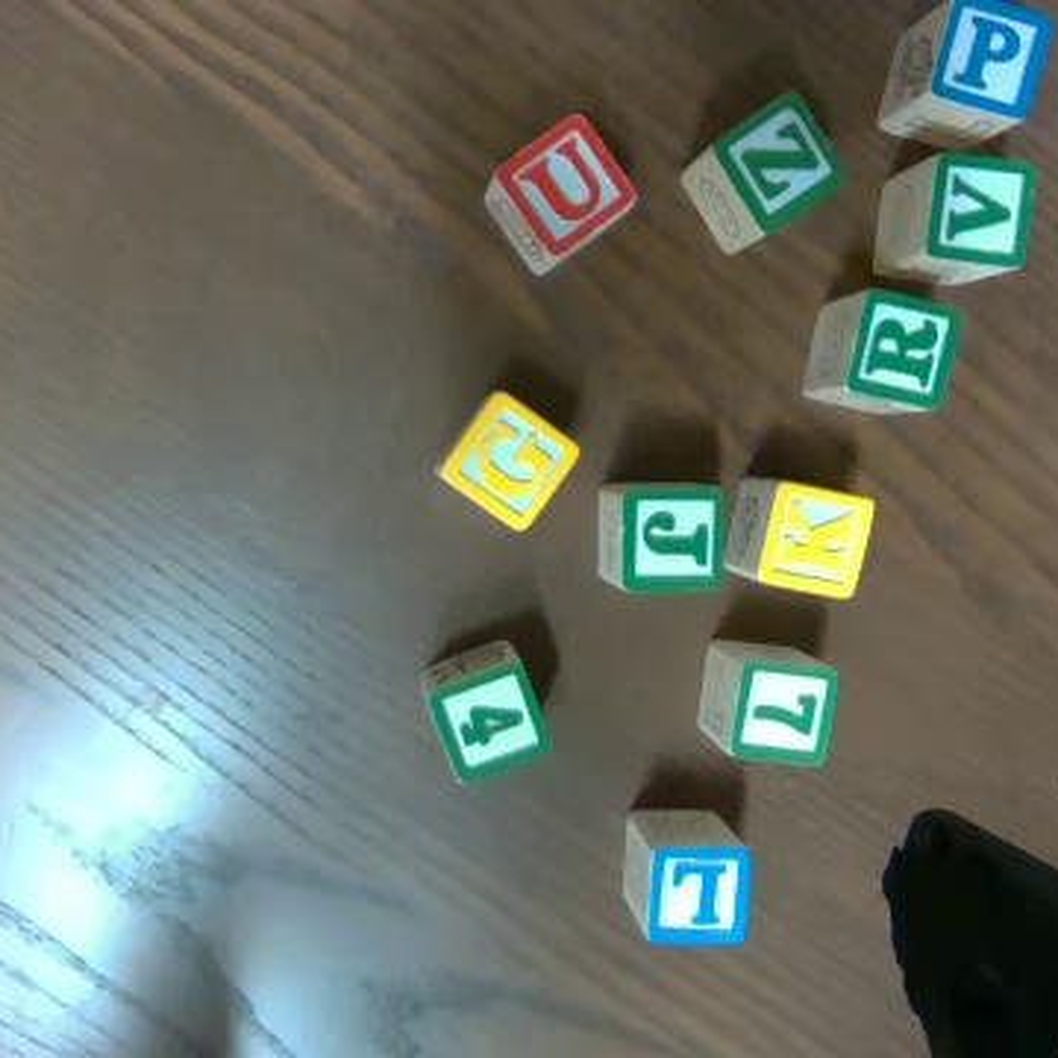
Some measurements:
* **width of the yellow block seen at <509, 459> in scene (inches):** 1.2
* **the red-faced block seen at <562, 192> camera depth (inches):** 10.4
* **the yellow block seen at <509, 459> z distance from camera (inches):** 10.6
